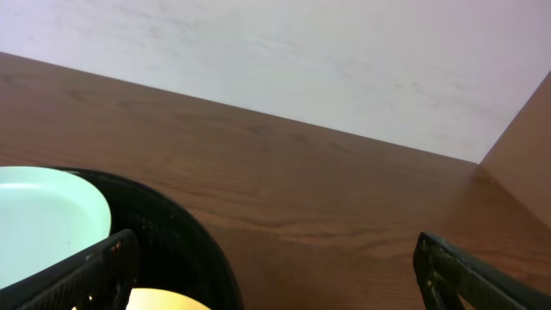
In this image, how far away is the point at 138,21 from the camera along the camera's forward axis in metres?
0.519

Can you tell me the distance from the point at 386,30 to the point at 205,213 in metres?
0.475

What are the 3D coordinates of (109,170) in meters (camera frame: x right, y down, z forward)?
(-0.205, 0.020, 0.349)

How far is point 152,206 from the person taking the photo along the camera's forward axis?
293 millimetres

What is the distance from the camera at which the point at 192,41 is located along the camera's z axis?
53.8 centimetres

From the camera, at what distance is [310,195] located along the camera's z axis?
40.8cm

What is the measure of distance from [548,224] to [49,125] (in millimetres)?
845

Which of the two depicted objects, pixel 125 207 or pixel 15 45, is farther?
pixel 15 45

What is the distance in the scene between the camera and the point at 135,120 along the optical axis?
0.461 meters

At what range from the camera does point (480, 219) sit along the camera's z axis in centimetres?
46.7

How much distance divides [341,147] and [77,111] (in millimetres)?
471

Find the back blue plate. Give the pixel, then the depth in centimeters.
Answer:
[43, 216], 26.3 centimeters

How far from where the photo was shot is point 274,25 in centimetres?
52.7

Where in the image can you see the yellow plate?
[164,303]

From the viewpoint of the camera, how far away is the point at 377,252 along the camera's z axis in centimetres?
34.2

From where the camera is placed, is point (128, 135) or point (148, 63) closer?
point (128, 135)

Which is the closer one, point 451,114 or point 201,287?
point 201,287

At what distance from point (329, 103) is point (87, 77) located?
0.496 m

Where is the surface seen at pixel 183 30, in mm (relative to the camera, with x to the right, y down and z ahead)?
(-169, -234, 527)
